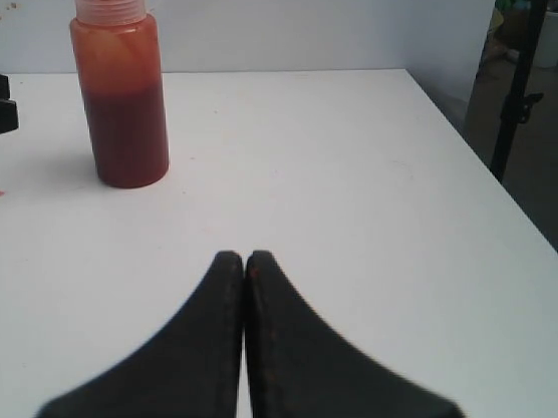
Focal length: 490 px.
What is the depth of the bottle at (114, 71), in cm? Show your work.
Real size ≈ 7.3 cm
Endpoints: (78, 76), (160, 65)
Size in the image = √((160 − 78)² + (76 − 65)²) = 83 px
Depth = focal length × real size ÷ size in the image = 490 × 7.3 ÷ 83 = 43.1 cm
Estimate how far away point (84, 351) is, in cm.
31.5
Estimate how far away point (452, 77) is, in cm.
69.4
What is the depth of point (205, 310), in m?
0.087
